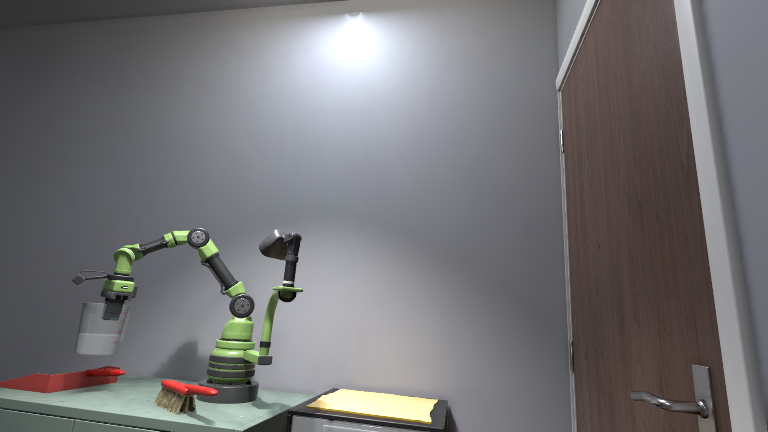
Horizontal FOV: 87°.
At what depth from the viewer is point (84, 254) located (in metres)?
1.708

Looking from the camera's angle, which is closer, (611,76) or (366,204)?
(611,76)

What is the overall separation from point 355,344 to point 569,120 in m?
1.073

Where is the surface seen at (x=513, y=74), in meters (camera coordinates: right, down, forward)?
(0.507, -0.554, 1.580)

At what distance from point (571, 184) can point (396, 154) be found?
63.6cm

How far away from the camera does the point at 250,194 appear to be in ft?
5.395

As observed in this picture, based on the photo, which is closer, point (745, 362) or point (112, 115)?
point (745, 362)

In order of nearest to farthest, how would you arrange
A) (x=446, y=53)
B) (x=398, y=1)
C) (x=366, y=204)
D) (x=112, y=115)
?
(x=366, y=204) < (x=446, y=53) < (x=398, y=1) < (x=112, y=115)

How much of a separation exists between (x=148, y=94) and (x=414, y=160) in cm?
130.6

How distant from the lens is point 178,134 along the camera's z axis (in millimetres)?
1789

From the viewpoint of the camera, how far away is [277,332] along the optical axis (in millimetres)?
1472

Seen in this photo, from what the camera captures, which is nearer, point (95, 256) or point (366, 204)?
point (366, 204)

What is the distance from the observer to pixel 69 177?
1.832 metres

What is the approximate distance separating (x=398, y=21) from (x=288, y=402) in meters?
1.542

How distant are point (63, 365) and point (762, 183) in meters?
2.135

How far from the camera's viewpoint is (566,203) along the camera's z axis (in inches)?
55.36

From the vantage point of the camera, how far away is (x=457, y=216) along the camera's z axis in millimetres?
1469

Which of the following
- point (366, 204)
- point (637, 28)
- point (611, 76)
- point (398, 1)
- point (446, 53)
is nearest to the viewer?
point (637, 28)

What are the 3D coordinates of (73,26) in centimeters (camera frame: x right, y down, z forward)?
(-161.0, -98.3, 209.2)

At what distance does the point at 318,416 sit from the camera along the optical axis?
99.9cm

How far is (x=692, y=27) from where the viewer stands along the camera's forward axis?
2.033 feet

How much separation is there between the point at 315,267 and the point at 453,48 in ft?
3.431

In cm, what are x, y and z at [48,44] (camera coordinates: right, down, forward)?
(-173.7, -88.8, 208.9)
